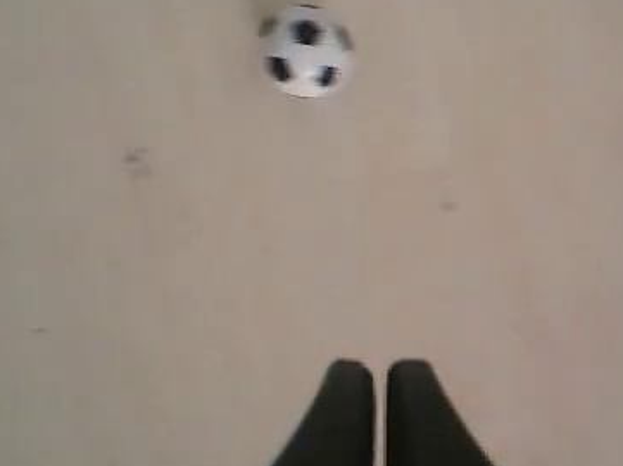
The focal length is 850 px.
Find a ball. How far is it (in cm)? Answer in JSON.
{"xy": [306, 44], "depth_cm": 31.0}
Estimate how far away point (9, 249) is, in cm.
30.8
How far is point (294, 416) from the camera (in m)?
0.33
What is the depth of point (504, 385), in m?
0.35
